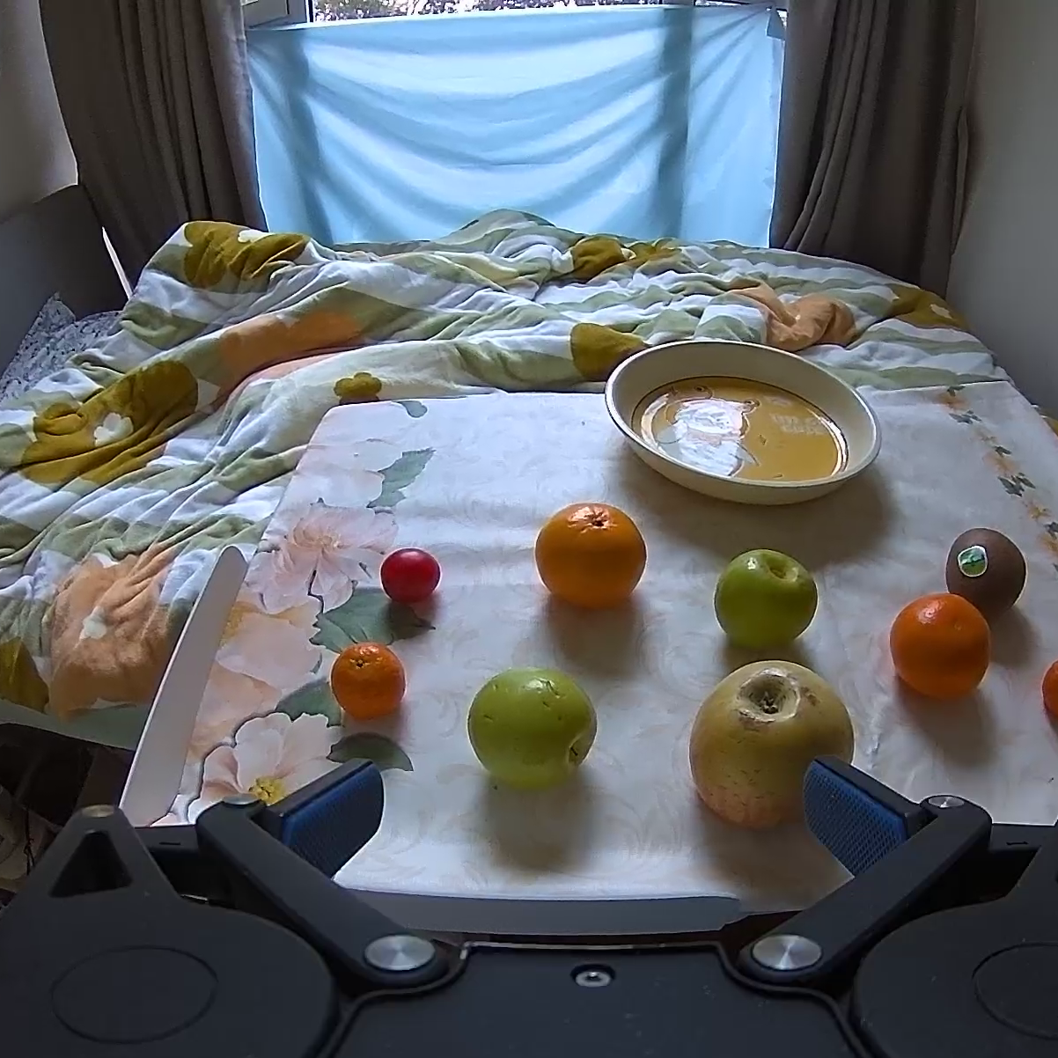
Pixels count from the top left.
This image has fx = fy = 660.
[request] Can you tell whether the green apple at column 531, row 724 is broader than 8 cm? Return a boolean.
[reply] False
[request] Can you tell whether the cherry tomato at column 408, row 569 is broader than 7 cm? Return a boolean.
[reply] False
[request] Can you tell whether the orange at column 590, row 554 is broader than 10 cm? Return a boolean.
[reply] False
